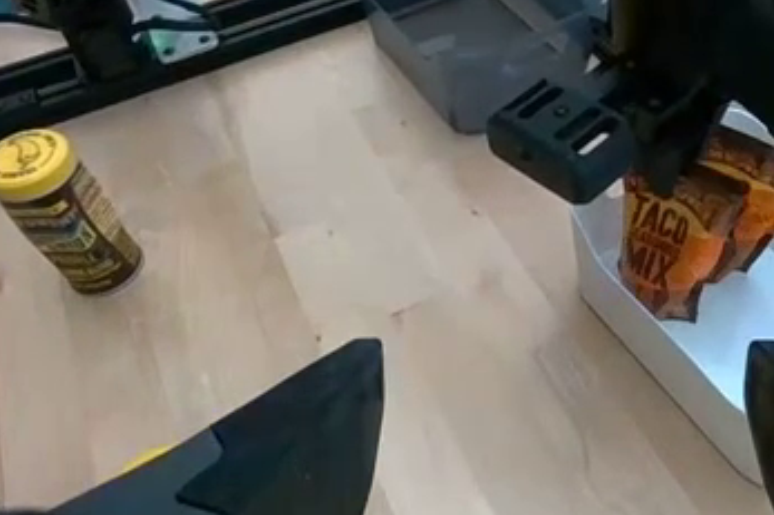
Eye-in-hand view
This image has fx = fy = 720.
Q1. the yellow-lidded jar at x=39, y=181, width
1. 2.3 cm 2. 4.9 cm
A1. 2

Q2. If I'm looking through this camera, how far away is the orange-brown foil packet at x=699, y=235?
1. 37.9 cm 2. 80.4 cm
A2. 1

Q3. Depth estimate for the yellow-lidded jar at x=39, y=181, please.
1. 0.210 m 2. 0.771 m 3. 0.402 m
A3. 3

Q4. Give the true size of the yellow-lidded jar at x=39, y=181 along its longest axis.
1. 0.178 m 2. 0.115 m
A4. 2

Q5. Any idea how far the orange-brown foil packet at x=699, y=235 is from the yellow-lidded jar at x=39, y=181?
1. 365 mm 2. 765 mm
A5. 1

